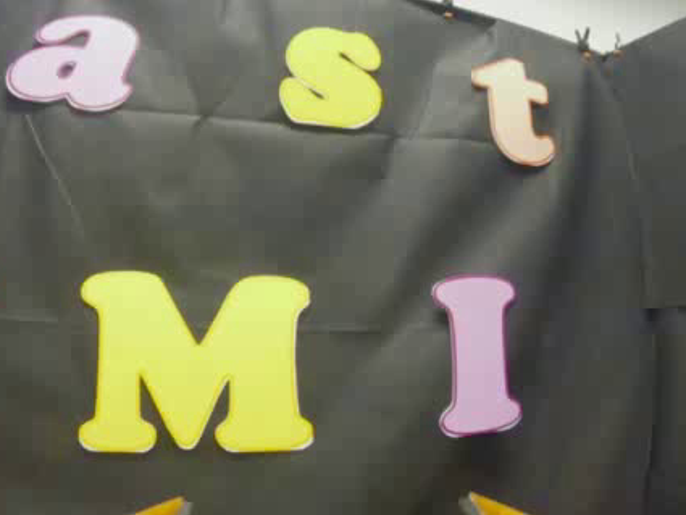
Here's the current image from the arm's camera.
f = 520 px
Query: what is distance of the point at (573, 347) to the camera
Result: 89.0 cm
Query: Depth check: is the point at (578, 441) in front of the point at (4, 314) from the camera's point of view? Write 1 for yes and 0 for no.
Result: 0
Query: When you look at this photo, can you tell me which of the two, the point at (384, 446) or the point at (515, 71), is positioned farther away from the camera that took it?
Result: the point at (515, 71)
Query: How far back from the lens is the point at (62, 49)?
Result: 75.6 cm
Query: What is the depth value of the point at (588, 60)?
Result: 114.2 cm
